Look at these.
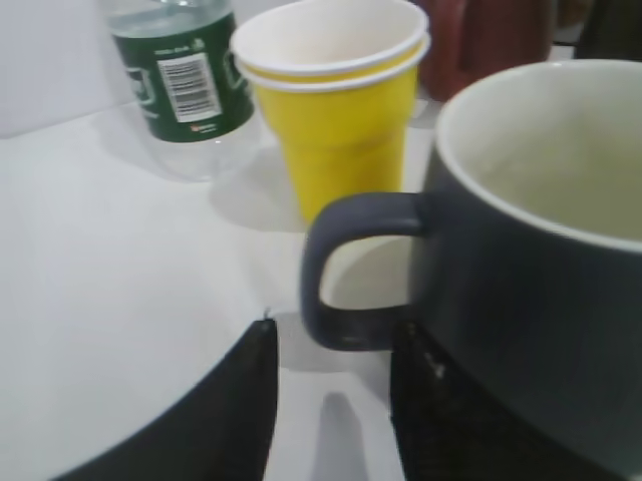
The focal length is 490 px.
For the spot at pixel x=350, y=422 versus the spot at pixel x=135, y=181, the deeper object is the spot at pixel x=135, y=181.
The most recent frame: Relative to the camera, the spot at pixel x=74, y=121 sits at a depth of 0.33 m.
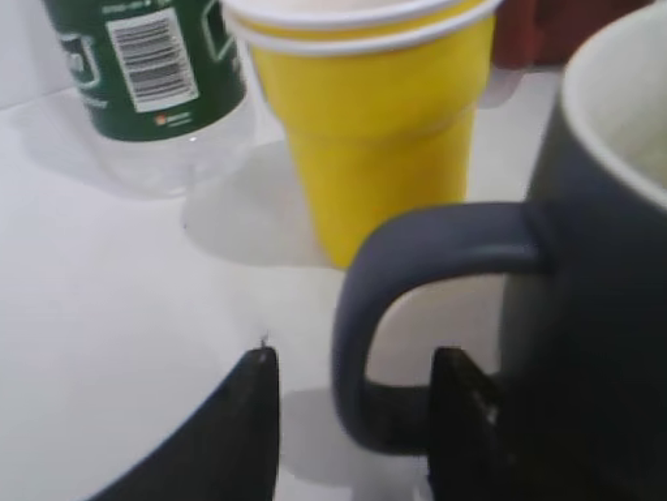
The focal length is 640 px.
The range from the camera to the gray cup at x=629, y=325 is 0.09 m.
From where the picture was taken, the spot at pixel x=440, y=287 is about 0.18 m away.
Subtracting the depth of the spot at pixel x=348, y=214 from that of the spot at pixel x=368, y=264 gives -0.07 m.
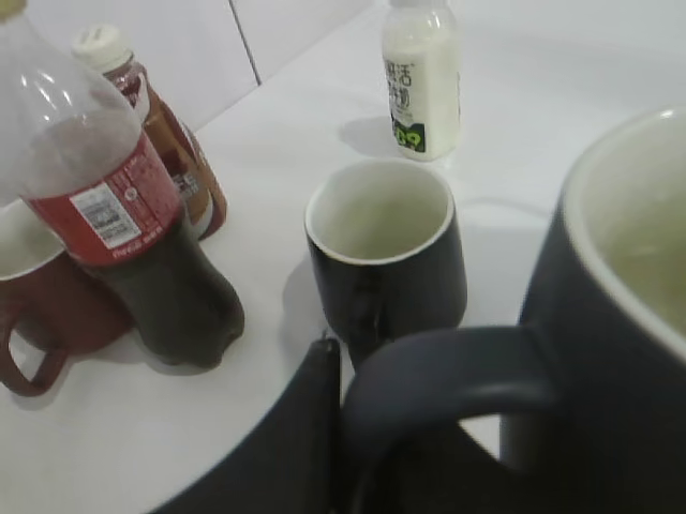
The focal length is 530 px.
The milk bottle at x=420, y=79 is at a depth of 0.37 m.
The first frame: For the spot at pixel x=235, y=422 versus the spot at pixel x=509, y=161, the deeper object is the spot at pixel x=509, y=161.
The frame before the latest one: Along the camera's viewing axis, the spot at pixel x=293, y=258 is 0.20 m out.
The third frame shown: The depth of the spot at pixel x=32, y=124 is 0.21 m.
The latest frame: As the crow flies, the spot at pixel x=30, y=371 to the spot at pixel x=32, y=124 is 0.22 m.
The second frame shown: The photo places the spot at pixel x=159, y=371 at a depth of 0.17 m.
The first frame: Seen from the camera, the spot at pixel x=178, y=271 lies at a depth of 0.21 m.
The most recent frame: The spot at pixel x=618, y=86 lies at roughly 0.45 m from the camera.
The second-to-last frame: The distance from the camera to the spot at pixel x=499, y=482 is 0.08 m.
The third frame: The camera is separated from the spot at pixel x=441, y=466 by 0.07 m.
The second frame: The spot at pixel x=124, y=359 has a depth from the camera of 0.18 m.
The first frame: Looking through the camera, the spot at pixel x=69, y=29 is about 0.31 m away.
